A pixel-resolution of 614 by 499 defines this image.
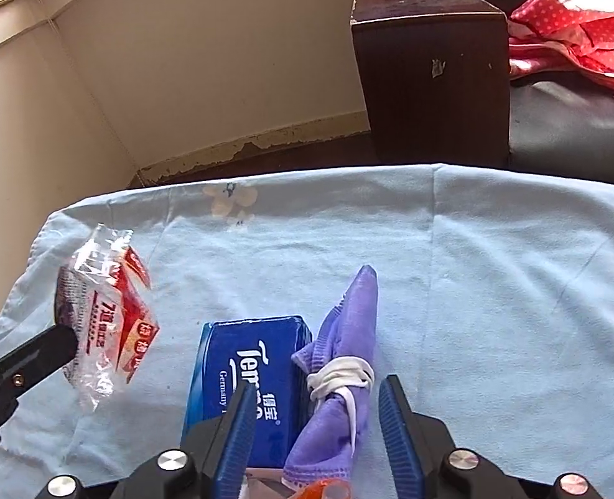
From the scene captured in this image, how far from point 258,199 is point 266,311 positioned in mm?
94

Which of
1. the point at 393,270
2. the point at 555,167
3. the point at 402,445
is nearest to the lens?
the point at 402,445

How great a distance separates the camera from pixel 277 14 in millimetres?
953

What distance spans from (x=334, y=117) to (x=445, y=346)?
45.16 inches

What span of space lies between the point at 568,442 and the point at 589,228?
0.124 metres

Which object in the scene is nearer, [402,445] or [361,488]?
[402,445]

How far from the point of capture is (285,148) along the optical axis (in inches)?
51.62

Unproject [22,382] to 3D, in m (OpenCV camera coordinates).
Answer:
(-0.127, 0.055, 0.128)

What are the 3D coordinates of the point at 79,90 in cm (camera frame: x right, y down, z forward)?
(-77.0, -56.2, 106.5)

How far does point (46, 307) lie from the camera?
0.941 feet

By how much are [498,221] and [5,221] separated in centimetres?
109.3

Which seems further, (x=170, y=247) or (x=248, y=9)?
(x=248, y=9)

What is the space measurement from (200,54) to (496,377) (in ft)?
3.896

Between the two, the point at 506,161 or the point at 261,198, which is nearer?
the point at 261,198

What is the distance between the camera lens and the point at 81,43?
0.975 metres

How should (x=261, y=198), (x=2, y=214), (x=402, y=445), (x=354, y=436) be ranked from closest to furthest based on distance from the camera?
(x=402, y=445), (x=354, y=436), (x=261, y=198), (x=2, y=214)

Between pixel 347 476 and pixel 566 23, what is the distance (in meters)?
0.772

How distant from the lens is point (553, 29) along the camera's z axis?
1.663 feet

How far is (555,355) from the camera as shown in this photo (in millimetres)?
146

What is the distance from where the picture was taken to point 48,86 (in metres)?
0.931

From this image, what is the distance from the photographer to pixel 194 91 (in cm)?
114.2

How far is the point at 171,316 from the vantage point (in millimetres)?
234

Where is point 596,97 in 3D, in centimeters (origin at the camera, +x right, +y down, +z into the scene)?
(48.6, -27.6, 47.9)
